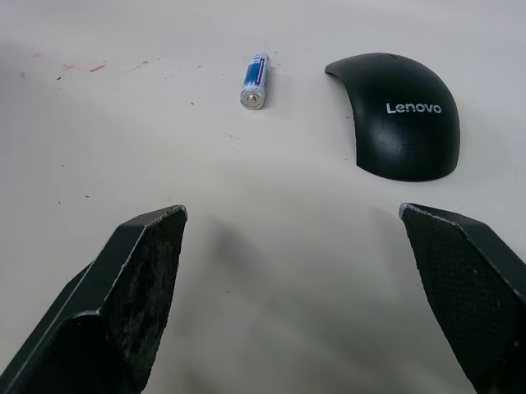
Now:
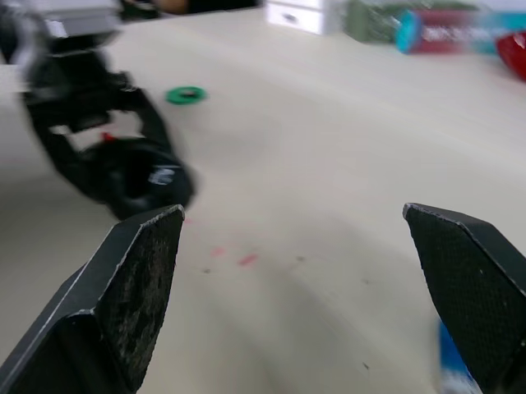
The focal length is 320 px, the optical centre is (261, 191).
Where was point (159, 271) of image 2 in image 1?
on the gripper
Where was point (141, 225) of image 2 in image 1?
on the gripper
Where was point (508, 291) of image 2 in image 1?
on the gripper
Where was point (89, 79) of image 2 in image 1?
out of view
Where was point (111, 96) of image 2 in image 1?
out of view
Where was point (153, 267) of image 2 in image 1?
on the gripper
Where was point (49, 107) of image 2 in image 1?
out of view
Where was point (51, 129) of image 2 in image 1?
out of view
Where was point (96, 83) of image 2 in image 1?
out of view
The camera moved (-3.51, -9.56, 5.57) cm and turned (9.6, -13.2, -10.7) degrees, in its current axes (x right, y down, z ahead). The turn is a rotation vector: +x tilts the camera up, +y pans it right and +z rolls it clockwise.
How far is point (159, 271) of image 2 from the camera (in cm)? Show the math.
Same point in image 1: it moves with the camera, so can't triangulate
Estimated depth ≈ 7.8 cm
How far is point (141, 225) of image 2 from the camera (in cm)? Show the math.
Same point in image 1: it moves with the camera, so can't triangulate
Estimated depth ≈ 7.3 cm
